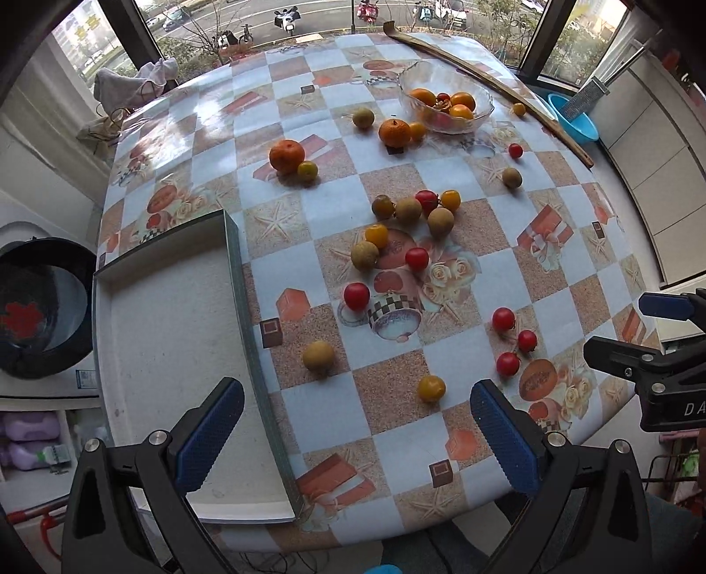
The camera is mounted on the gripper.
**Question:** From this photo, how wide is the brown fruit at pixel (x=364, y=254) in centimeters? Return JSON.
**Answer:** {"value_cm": 2.6}

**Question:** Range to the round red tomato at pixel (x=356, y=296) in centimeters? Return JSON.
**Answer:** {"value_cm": 23.0}

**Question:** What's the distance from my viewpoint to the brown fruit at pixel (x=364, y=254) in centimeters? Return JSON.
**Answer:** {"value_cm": 23.1}

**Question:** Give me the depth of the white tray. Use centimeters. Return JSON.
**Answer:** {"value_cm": 23.7}

